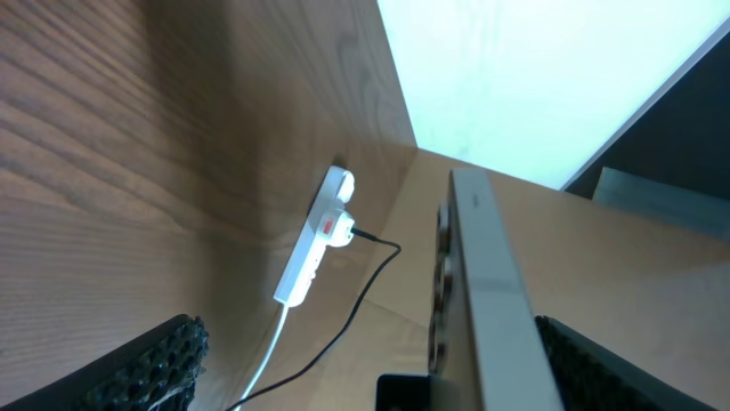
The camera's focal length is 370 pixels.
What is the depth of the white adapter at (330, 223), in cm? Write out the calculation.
Physical size: about 20.8 cm
Endpoints: (296, 305), (352, 174)
Size in the image = sqrt((352 - 296)^2 + (305 - 174)^2) = 142 px
Distance = focal length * physical size / size in the image = 370 * 20.8 / 142 = 54.2 cm
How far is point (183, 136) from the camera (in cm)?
27.7
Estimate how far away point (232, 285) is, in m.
0.41
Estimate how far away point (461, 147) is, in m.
0.86
